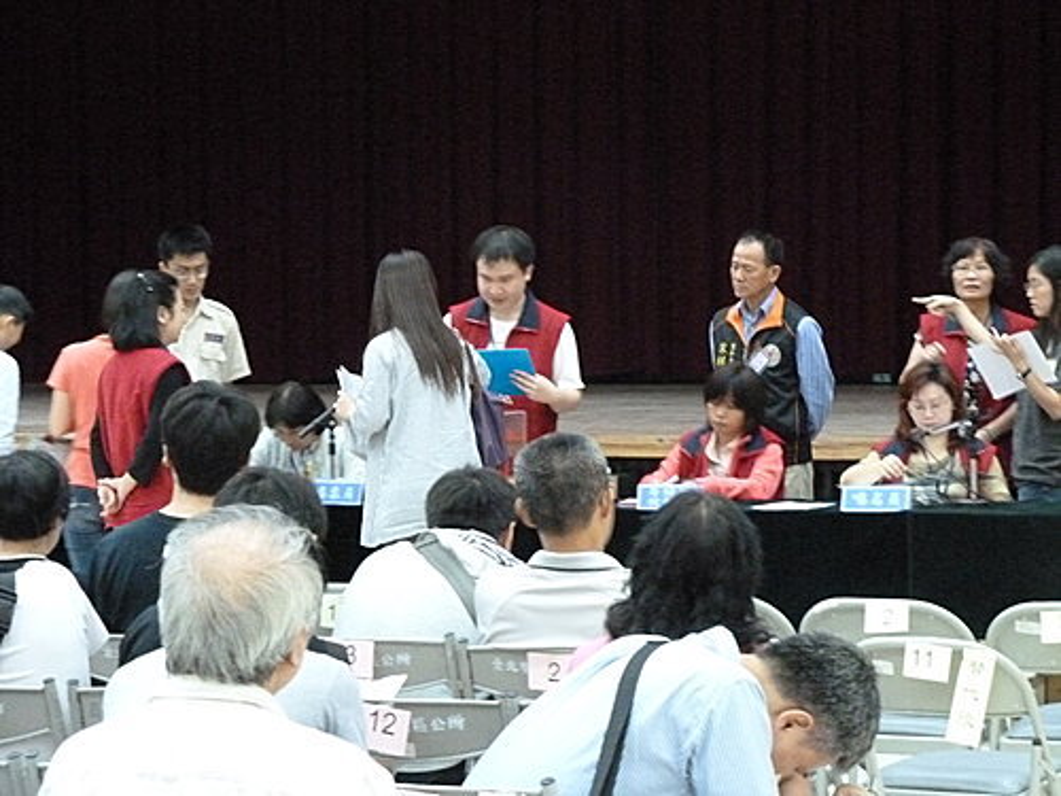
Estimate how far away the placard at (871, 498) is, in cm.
1188.0
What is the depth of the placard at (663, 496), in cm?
1195.0
